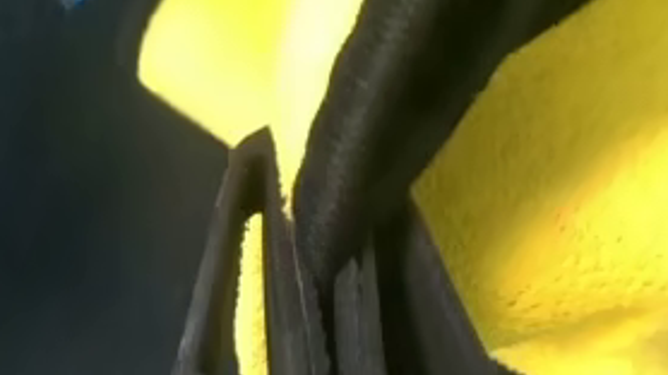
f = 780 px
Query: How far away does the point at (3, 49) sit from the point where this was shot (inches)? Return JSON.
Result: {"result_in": 10.3}
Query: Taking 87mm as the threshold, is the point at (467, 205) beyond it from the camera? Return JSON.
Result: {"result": true}
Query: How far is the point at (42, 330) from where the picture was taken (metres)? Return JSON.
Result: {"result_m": 0.249}
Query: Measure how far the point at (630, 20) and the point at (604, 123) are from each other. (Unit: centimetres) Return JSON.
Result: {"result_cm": 2.2}
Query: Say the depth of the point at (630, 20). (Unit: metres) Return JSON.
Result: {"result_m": 0.161}
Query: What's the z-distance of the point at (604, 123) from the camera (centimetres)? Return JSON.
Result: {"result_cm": 15.8}
